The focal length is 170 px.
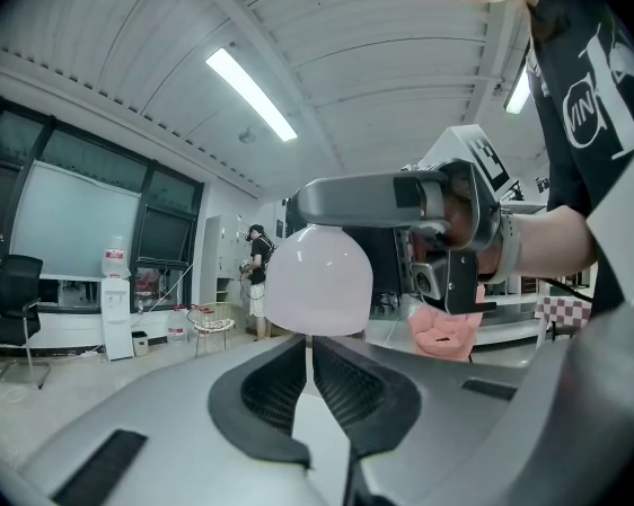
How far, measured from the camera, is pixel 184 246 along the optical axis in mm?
2277

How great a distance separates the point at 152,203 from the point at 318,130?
2.450 metres

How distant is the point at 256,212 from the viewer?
3457mm

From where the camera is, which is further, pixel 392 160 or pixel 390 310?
pixel 390 310

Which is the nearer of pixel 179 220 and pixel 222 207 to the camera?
pixel 179 220

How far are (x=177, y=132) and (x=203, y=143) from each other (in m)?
0.414

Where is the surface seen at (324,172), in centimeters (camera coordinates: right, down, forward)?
(14.4, -147.2, 295.6)

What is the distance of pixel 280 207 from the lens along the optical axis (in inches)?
169.77

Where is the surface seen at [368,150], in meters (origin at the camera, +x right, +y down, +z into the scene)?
(0.787, -1.546, 2.302)

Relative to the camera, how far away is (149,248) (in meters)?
1.749

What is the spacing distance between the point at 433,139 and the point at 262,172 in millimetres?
2850

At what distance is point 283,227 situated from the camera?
4.404 m

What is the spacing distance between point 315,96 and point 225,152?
1.647 metres

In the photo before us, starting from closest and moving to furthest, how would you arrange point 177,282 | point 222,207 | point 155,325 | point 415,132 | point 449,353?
point 449,353 → point 155,325 → point 415,132 → point 177,282 → point 222,207

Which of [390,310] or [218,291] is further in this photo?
[390,310]

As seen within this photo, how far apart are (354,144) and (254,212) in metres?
2.334

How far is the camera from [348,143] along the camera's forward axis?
2.178 m

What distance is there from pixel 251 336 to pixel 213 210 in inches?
83.35

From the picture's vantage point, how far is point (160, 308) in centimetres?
182.6

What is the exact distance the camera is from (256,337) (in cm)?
229.1

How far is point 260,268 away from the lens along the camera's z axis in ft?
6.563

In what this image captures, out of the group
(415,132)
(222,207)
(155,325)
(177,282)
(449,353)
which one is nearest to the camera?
(449,353)

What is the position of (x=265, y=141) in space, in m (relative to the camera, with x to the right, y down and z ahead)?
(-0.711, -1.589, 2.092)
